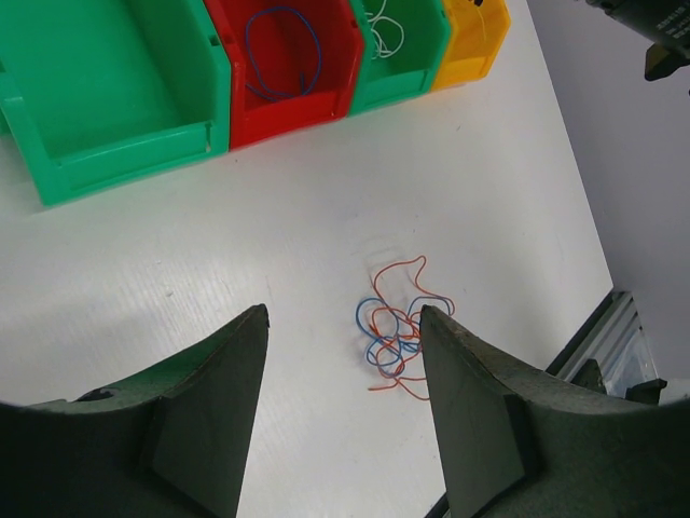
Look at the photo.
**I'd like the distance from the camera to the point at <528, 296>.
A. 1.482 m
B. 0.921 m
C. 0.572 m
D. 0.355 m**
C

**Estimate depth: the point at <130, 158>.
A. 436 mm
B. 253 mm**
B

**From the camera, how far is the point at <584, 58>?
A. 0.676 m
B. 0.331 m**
A

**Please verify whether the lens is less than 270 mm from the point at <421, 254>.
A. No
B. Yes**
A

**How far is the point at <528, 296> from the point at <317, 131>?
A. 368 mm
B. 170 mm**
A

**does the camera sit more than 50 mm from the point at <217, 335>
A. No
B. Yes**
B

